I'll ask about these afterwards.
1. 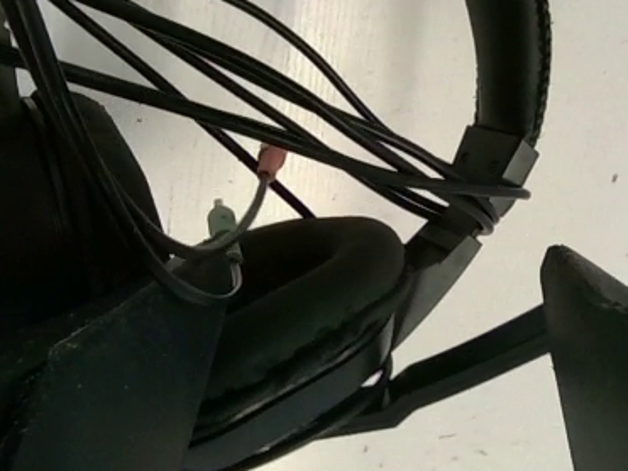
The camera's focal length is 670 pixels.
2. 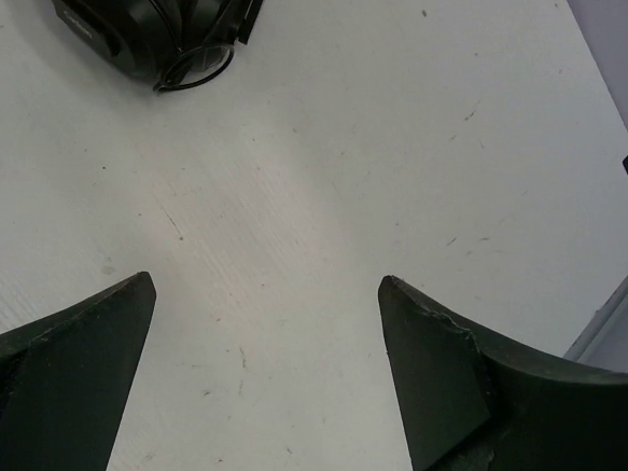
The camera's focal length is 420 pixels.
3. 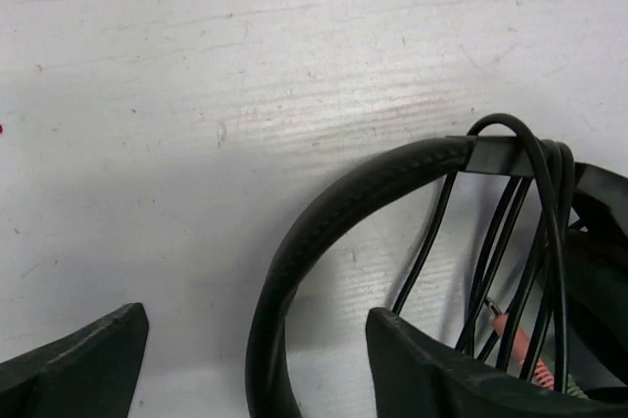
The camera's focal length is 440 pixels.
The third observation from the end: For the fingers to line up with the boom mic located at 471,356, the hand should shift 23 mm right.
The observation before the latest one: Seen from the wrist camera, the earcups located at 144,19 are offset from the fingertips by 78 mm left.
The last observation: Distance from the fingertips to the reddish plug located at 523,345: 113 mm.
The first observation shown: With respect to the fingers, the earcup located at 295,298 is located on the left.
